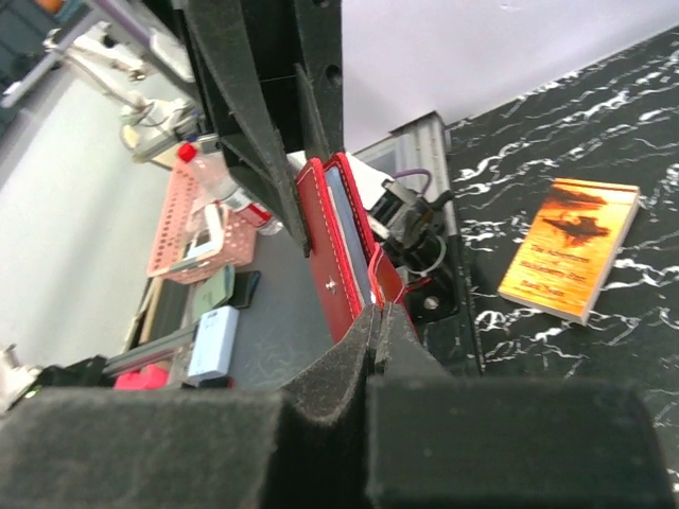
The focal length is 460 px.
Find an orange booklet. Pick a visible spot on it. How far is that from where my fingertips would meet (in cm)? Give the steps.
Where the fingertips would meet: pixel (381, 313), depth ≈ 14.9 cm
Orange booklet: pixel (556, 275), depth ≈ 53.5 cm
Forward = object depth − fingertip depth = 53.5 − 14.9 = 38.6 cm
Right of the fingertips ≈ 18.3 cm
Down from the fingertips ≈ 0.1 cm
Total distance = √(forward² + right² + down²) = √(38.6² + 18.3² + 0.1²) = 42.7 cm
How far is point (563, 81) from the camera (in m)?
0.719
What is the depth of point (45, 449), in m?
0.031
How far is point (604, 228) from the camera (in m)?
0.535
